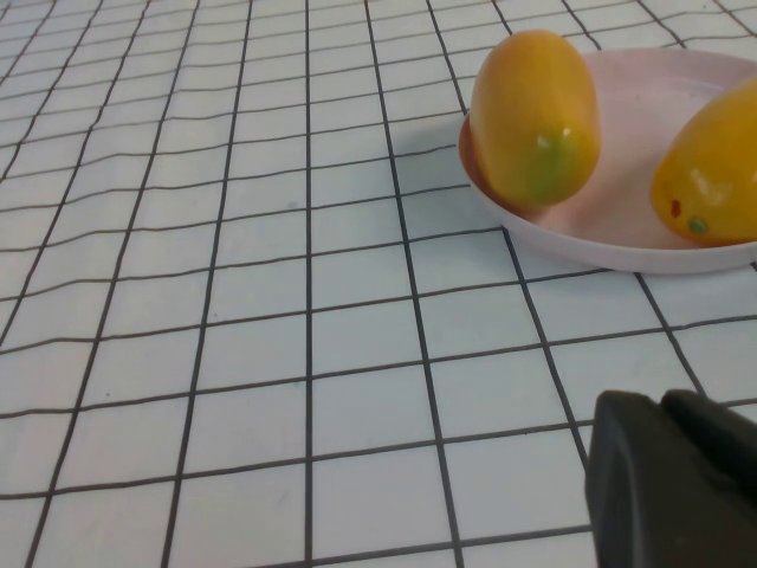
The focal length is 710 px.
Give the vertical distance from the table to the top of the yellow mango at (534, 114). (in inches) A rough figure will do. 3 inches
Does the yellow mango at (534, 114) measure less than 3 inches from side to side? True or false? True
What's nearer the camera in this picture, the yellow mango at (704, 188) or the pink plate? The yellow mango
